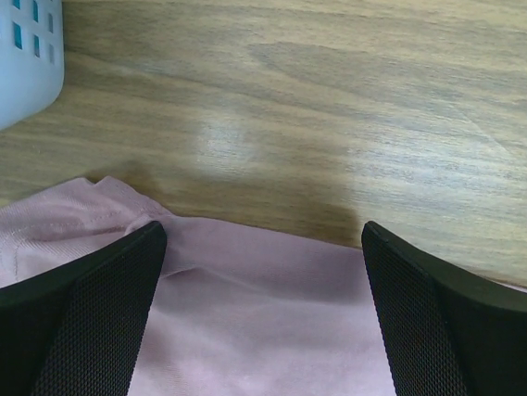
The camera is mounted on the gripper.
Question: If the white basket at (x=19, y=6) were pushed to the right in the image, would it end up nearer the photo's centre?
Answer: Yes

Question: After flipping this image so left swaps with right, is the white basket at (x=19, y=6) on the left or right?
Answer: Right

